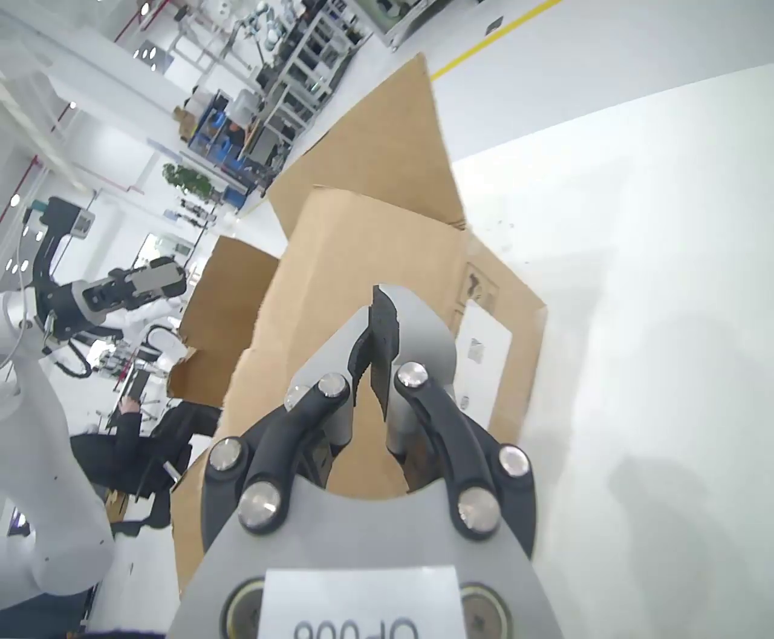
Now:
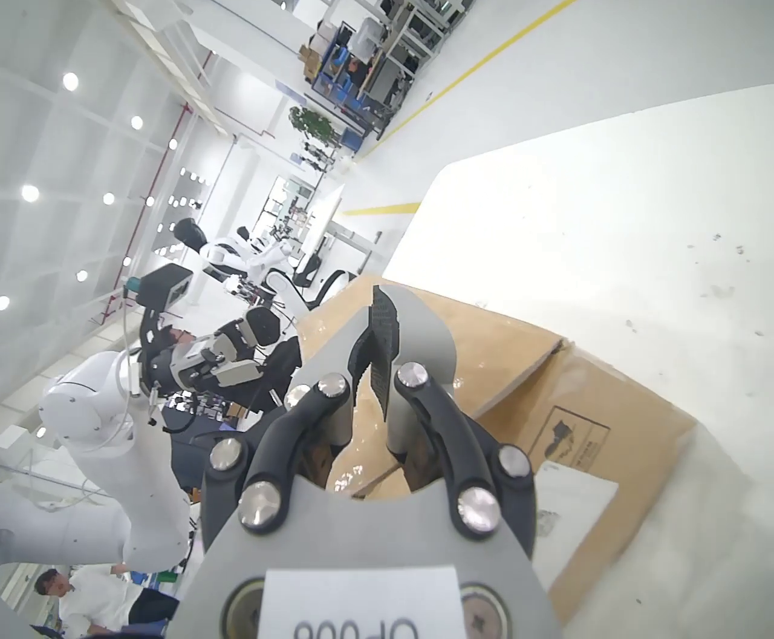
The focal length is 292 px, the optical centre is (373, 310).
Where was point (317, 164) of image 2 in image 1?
[196, 221]
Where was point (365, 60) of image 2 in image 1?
[243, 126]
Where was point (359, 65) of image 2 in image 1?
[238, 128]
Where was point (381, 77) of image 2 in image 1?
[261, 142]
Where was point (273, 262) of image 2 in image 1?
[157, 316]
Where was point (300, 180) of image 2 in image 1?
[176, 237]
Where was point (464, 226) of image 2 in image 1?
hidden
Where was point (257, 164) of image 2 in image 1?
[122, 221]
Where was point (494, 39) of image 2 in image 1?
hidden
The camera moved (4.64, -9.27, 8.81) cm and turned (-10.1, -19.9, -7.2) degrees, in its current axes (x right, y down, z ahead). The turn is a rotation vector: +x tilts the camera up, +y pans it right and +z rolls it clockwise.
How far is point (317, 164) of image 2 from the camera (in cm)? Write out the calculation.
Same point in image 1: (196, 221)
Lens distortion: small
With the camera's turn undone = (196, 221) rotated by (10.1, 19.9, 7.2) degrees = (321, 162)
Shift in x = 321 - 317 = 4 px, too small to triangulate
Depth ≈ 598.6 cm
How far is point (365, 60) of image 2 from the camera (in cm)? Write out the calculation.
Same point in image 1: (243, 126)
Lens distortion: too large to triangulate
Depth ≈ 413.0 cm
